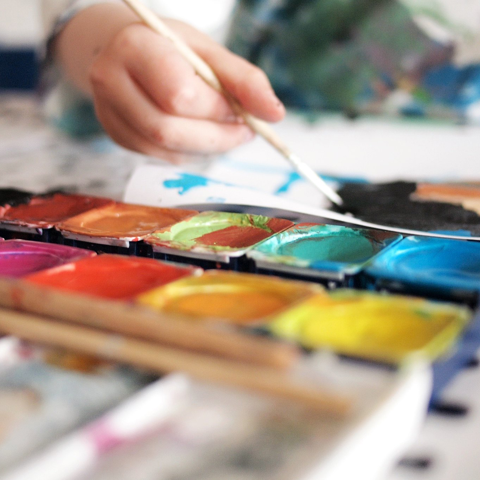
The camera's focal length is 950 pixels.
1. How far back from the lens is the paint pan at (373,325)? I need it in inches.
About 7.1 inches.
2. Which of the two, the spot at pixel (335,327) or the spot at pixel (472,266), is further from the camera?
The spot at pixel (472,266).
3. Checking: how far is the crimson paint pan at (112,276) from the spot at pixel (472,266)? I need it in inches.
About 3.2 inches.
